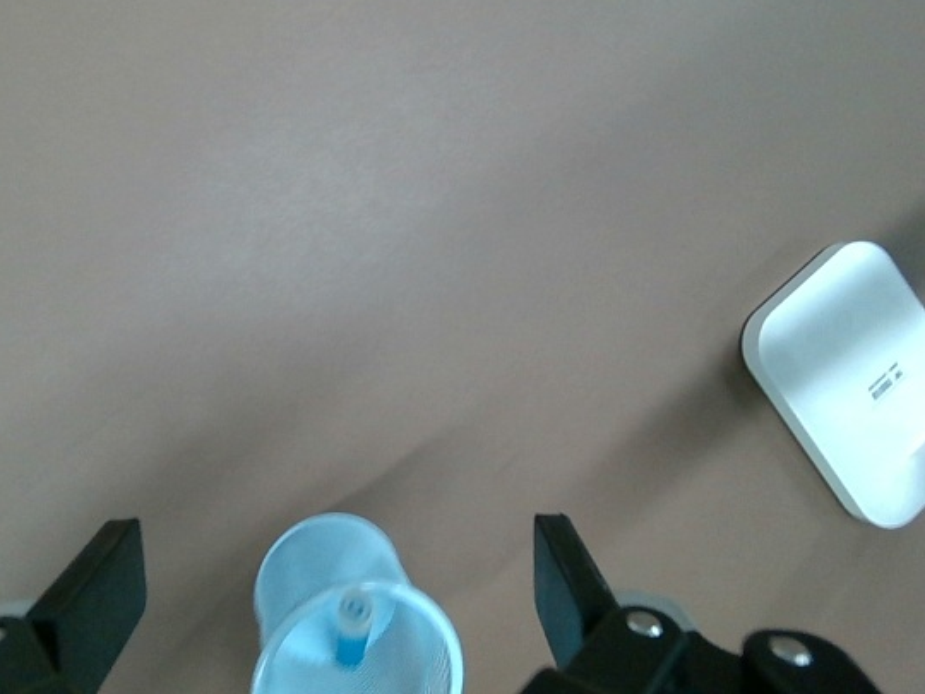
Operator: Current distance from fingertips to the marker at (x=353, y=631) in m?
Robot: 0.141 m
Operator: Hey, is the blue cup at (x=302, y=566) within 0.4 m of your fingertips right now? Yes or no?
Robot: yes
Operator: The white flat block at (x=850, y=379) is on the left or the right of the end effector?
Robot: right
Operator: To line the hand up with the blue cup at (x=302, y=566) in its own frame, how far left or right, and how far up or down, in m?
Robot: left by 0.028 m, down by 0.098 m
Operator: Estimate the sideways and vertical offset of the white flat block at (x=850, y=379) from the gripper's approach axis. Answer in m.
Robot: right by 0.308 m, down by 0.028 m
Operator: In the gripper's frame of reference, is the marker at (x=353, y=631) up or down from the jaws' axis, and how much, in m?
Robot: down by 0.098 m
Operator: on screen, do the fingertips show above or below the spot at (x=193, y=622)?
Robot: above
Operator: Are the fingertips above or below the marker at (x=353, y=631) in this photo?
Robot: above
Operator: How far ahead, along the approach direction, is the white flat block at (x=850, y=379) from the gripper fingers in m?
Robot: 0.245 m
